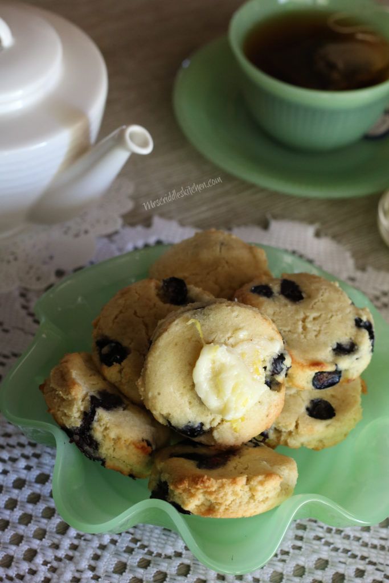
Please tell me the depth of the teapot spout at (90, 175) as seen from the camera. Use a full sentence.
The camera is separated from the teapot spout at (90, 175) by 43.7 centimetres.
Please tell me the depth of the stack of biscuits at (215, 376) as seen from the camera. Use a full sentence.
The camera is separated from the stack of biscuits at (215, 376) by 33.8 centimetres.
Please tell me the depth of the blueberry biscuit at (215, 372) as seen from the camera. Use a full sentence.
The camera is separated from the blueberry biscuit at (215, 372) by 33.8 centimetres.
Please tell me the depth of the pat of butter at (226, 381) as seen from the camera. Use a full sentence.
The camera is separated from the pat of butter at (226, 381) by 33.6 centimetres.
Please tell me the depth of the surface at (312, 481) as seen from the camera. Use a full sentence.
The camera is separated from the surface at (312, 481) by 38.2 centimetres.
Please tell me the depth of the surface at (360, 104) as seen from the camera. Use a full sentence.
The camera is separated from the surface at (360, 104) by 49.4 centimetres.
